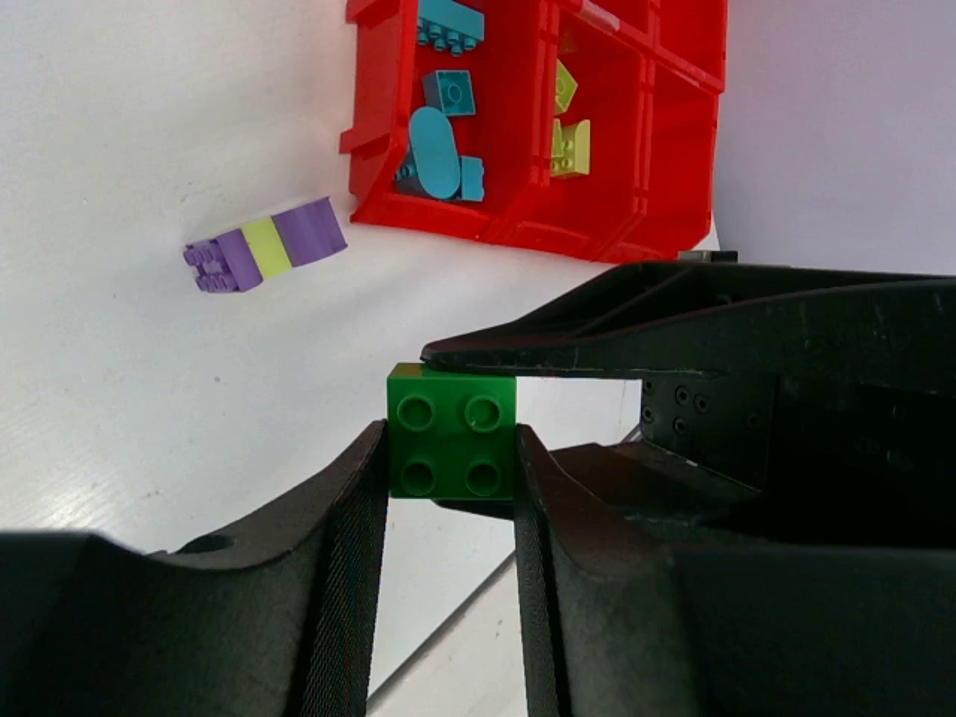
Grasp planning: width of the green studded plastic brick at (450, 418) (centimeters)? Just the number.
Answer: 3.0
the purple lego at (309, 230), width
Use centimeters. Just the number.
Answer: 3.3
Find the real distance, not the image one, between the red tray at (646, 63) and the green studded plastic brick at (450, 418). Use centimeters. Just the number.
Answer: 45.9
